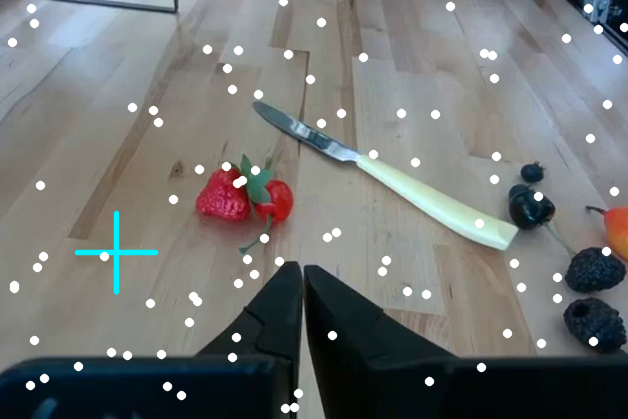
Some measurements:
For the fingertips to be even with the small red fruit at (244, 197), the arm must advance 0.115 m.
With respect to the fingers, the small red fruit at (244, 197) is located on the left.
